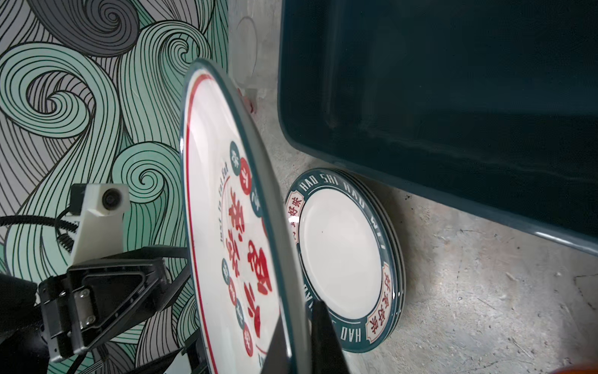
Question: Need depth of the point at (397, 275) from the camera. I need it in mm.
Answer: Estimated at 239 mm.

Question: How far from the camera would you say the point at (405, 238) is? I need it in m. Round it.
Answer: Looks like 0.26 m.

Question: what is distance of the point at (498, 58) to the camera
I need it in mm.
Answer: It's roughly 176 mm from the lens.

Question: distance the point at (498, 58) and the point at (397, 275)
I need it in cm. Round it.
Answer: Roughly 18 cm in a straight line.

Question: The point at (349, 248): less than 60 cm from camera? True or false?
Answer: True.

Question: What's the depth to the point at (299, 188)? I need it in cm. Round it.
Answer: That's 36 cm.

